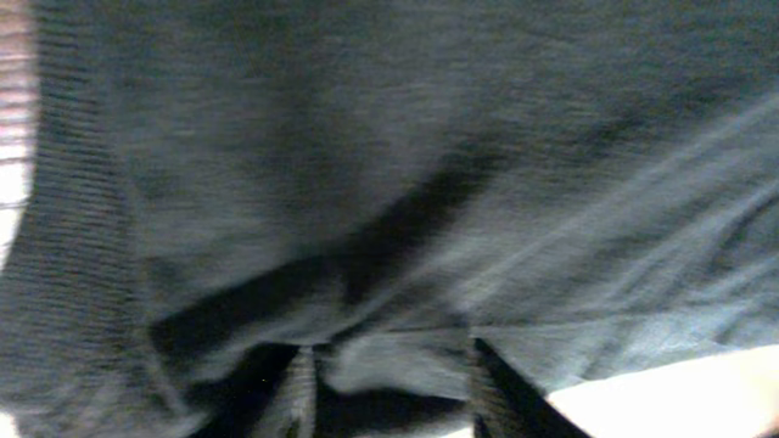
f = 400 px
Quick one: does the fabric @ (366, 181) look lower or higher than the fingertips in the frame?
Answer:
higher
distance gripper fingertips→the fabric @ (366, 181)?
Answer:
around 47 mm
